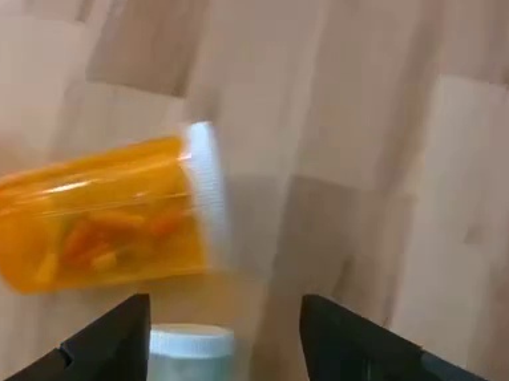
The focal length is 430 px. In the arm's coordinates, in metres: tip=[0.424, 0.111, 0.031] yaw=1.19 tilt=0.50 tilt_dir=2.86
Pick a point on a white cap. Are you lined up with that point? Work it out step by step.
White cap: pixel (184, 341)
Where the gripper would land: (230, 313)
Gap right in the picture ≈ -0.014 m
Gap up in the picture ≈ -0.008 m
Picture right, in the arm's axes = (cos(yaw), sin(yaw)) = (cos(1.19), sin(1.19)) = (0.372, 0.928)
Picture up, in the arm's axes = (-sin(yaw), cos(yaw)) = (-0.928, 0.372)
Move = gap right × picture right + gap up × picture up = -0.014 × (0.372, 0.928) + (-0.008) × (-0.928, 0.372) = (0.002, -0.016) m
New position = tip + move = (0.424, 0.111) + (0.002, -0.016) = (0.426, 0.095) m
Length of the move = √(0.002² + (-0.016)²) = 0.016 m
Lined up (within 0.02 m)? 0.016 < 0.02, so yes
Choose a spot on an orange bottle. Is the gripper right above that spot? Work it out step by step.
Orange bottle: pixel (109, 218)
Where the gripper would land: (230, 313)
Gap right in the picture ≈ -0.035 m
Gap up in the picture ≈ 0.027 m
Picture right, in the arm's axes = (cos(yaw), sin(yaw)) = (cos(1.19), sin(1.19)) = (0.372, 0.928)
Picture up, in the arm's axes = (-sin(yaw), cos(yaw)) = (-0.928, 0.372)
Move = gap right × picture right + gap up × picture up = -0.035 × (0.372, 0.928) + 0.027 × (-0.928, 0.372) = (-0.038, -0.022) m
New position = tip + move = (0.424, 0.111) + (-0.038, -0.022) = (0.386, 0.089) m
Length of the move = √((-0.038)² + (-0.022)²) = 0.044 m
Lined up (within 0.02 m)? 0.044 ≥ 0.02, so no
